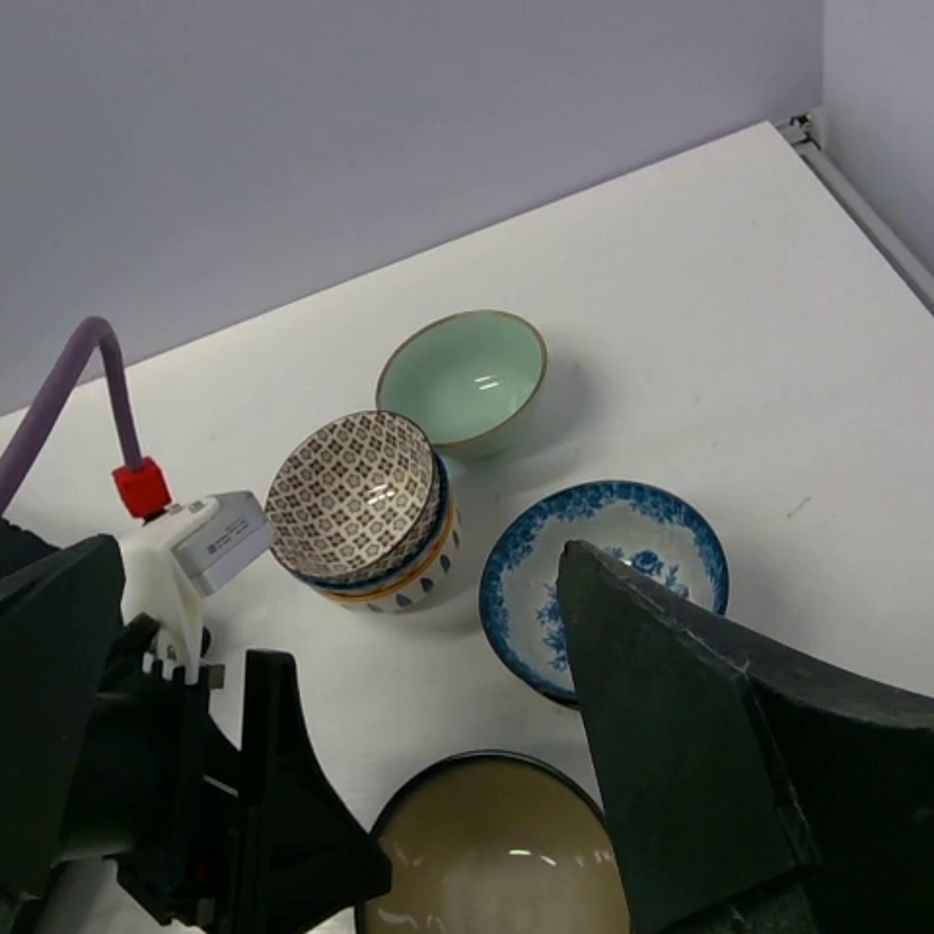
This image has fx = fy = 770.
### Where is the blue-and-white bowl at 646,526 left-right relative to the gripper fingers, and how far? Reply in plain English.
Measured sideways from the fingers, the position of the blue-and-white bowl at 646,526 is 154 millimetres right.

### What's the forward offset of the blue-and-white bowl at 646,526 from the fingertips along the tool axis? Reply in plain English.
The fingertips would draw even with the blue-and-white bowl at 646,526 after a forward move of 152 millimetres.

